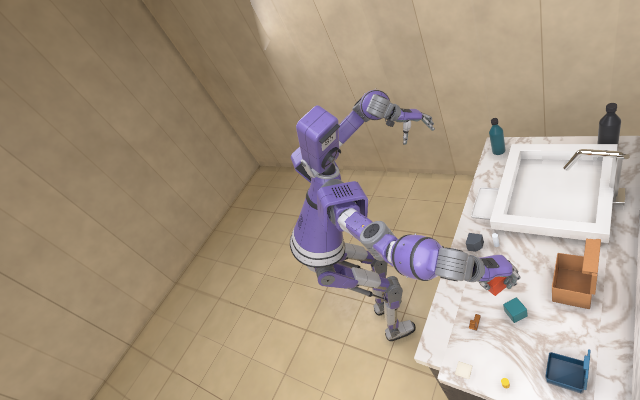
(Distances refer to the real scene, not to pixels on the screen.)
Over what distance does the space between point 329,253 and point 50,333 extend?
2304mm

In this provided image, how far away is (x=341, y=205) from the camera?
1399mm

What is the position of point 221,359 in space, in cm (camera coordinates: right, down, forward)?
(-69.4, 112.4, 271.3)

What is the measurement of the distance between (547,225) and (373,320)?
1364 millimetres

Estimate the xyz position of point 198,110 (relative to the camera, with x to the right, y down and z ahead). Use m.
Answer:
(-1.113, -0.820, 3.527)

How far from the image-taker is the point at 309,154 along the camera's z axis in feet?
4.608

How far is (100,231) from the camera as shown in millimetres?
2923

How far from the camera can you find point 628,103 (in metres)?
1.985

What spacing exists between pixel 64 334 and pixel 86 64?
6.391ft

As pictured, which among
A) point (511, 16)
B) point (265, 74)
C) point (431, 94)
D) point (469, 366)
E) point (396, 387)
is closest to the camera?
point (469, 366)

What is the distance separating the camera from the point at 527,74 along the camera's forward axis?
210.3 centimetres

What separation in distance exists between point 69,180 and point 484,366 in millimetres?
2826

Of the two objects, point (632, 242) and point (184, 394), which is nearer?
point (632, 242)

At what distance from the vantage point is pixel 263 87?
10.377 ft

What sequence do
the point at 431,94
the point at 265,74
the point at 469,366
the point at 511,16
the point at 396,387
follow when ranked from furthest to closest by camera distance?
the point at 265,74, the point at 431,94, the point at 396,387, the point at 511,16, the point at 469,366

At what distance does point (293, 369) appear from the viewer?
243.5cm

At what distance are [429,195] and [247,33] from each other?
179.5 centimetres

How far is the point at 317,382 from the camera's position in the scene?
7.592ft

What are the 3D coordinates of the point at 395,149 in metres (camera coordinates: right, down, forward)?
(0.595, -0.398, 3.032)

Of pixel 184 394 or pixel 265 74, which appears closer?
pixel 184 394

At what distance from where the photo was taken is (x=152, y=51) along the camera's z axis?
3.131m

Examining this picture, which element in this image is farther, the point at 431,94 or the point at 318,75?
the point at 318,75

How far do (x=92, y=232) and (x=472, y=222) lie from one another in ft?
8.773
